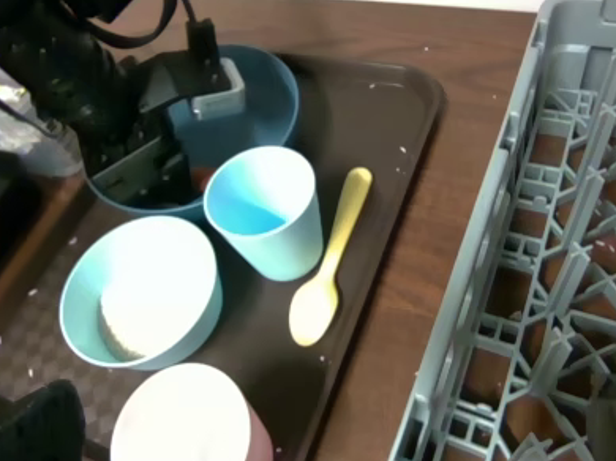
Q: Say which of the brown tray near [370, 101] and the bowl near [152, 261] is closer to the gripper's fingertips.
A: bowl
Q: Looking at the image, does the light blue cup near [261, 206] sit to the right of the end effector?
A: nope
Q: How far would the fingers have to move in a straight line to touch the spoon near [315, 302]? Answer in mm. A rough figure will do. Just the number.
A: 284
